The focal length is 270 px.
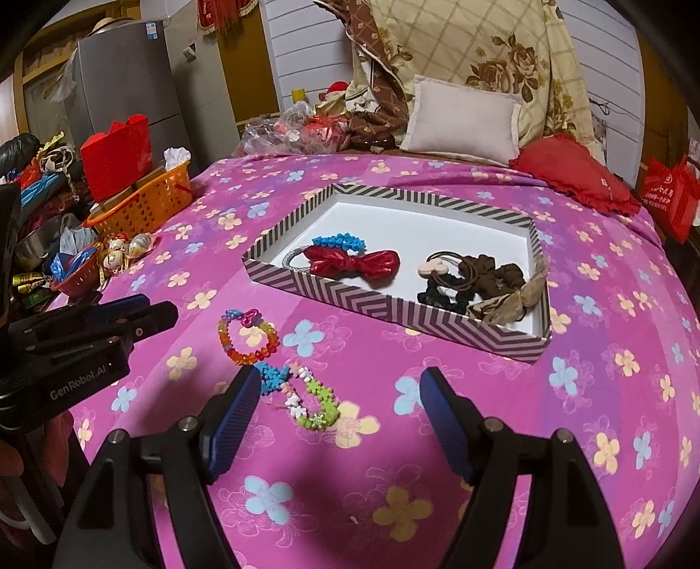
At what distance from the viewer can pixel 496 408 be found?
0.171 m

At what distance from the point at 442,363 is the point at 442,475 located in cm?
9.5

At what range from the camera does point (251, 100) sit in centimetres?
110.4

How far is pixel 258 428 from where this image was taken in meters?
0.189

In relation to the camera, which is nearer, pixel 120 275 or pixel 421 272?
pixel 421 272

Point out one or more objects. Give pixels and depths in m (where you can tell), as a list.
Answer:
- rainbow bead bracelet (247, 337)
- pastel flower bracelet (306, 396)
- orange basket (145, 204): 0.495 m
- striped box (376, 302): 0.235 m
- red bow (355, 263): 0.286 m

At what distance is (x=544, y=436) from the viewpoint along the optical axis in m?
0.142

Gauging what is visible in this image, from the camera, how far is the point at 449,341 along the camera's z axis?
0.738ft

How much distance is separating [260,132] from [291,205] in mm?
628

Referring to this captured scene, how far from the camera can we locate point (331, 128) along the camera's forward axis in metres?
0.849

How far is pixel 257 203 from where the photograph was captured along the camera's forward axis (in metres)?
0.519

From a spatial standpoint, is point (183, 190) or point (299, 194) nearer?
point (299, 194)

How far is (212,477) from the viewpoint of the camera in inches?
2.42

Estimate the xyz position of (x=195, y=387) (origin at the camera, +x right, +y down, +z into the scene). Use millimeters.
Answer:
(-137, 84, 222)

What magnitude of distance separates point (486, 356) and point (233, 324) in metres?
0.254

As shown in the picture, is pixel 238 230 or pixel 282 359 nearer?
pixel 282 359

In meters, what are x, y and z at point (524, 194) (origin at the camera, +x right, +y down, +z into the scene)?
(0.392, -0.220, 0.431)

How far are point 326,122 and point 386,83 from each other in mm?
283
